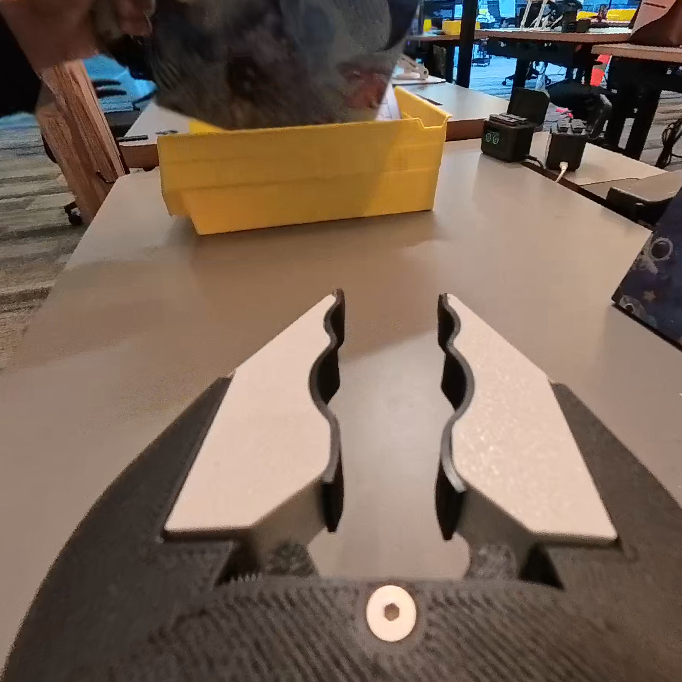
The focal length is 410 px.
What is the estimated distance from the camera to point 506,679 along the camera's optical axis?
0.043m

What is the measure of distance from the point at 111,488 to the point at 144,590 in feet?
0.069

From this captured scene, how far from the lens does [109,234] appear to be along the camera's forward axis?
476mm

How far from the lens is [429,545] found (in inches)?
7.09

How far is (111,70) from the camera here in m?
3.578

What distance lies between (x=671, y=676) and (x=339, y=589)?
0.039 meters

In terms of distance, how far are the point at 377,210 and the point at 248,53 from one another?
7.43 inches

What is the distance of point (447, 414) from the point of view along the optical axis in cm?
23.5

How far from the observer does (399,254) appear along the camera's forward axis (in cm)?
39.2

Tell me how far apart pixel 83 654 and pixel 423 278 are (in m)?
0.331

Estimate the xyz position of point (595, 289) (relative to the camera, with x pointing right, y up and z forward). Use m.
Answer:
(0.218, 0.045, 0.318)

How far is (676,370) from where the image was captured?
0.240m

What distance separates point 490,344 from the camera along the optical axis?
10.1cm

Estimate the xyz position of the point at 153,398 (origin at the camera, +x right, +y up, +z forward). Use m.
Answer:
(-0.113, -0.034, 0.272)

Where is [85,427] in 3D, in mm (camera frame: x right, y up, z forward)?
(-145, -49, 260)

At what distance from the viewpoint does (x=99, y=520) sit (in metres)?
0.070

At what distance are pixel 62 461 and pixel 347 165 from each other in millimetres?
341

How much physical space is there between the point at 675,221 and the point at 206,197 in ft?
1.351
